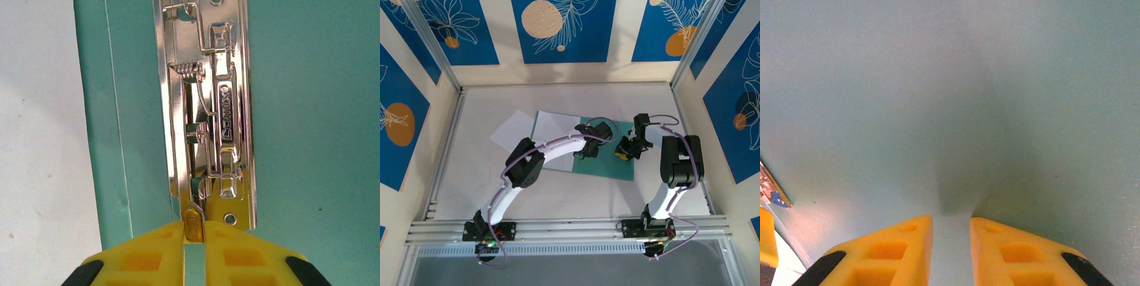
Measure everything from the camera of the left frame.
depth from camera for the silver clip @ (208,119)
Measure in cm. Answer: About 10 cm
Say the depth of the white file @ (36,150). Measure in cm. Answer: About 11 cm
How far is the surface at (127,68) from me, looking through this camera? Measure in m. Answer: About 0.10 m
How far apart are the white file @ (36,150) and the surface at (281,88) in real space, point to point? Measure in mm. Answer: About 109 mm
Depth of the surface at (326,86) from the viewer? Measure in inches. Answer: About 4 in
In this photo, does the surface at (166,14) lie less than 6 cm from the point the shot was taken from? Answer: No
